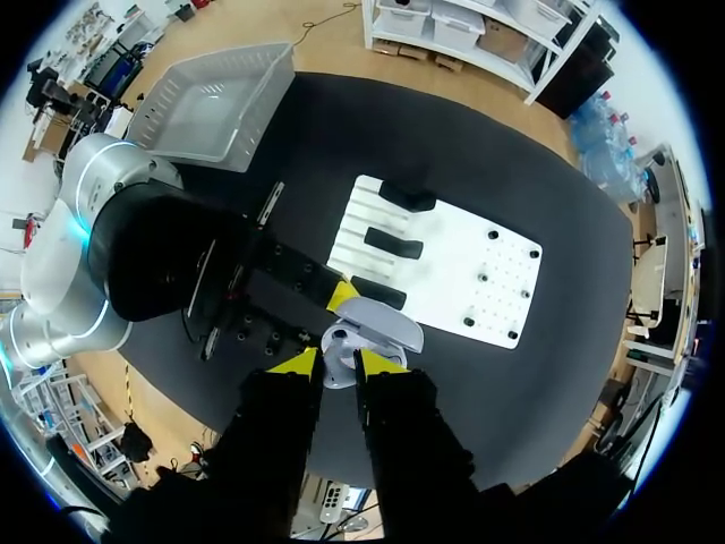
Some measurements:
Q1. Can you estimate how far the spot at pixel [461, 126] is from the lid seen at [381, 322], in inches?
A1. 13.5 inches.

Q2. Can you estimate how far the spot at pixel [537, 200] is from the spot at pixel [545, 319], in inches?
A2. 7.4 inches.

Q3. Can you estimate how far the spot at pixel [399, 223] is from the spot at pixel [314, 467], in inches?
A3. 16.2 inches.

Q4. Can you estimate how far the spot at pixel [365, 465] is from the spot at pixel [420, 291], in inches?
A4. 11.8 inches.

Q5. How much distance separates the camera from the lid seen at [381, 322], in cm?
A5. 11.6 centimetres.

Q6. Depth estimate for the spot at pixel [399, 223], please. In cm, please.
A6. 29.4 centimetres.

